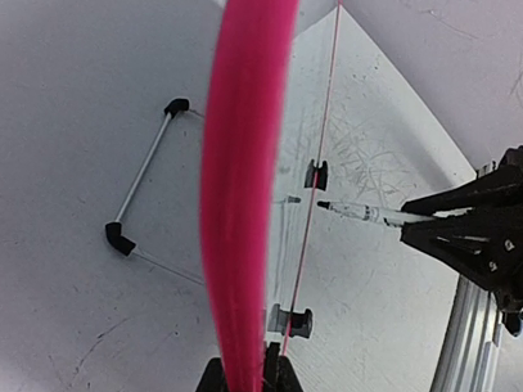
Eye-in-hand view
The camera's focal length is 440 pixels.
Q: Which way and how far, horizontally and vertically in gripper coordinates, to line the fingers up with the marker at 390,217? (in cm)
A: Move the gripper 7.7 cm to the right and 4.9 cm down.
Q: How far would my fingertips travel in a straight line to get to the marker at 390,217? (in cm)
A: I estimate 16.3 cm.
